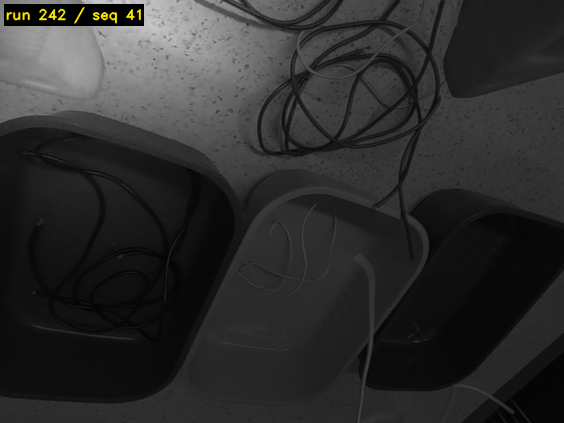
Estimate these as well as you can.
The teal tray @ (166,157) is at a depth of 21cm.
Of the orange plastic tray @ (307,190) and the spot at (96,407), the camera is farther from the spot at (96,407).
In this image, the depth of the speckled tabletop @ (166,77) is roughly 24cm.
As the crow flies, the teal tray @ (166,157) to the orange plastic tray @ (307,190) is 9cm.
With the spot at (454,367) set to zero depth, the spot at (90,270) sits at -12cm.
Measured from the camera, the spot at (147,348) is 34cm away.
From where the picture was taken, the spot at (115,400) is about 30cm away.
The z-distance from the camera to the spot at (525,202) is 38cm.
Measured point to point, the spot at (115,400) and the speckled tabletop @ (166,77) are 28cm apart.
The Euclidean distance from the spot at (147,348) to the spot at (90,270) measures 10cm.
